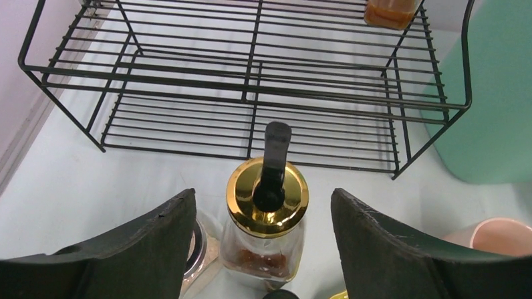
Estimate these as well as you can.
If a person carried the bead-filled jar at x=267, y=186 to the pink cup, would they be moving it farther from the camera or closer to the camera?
farther

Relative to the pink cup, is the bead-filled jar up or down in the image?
up

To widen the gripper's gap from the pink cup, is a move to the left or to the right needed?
left

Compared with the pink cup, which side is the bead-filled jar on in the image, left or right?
left

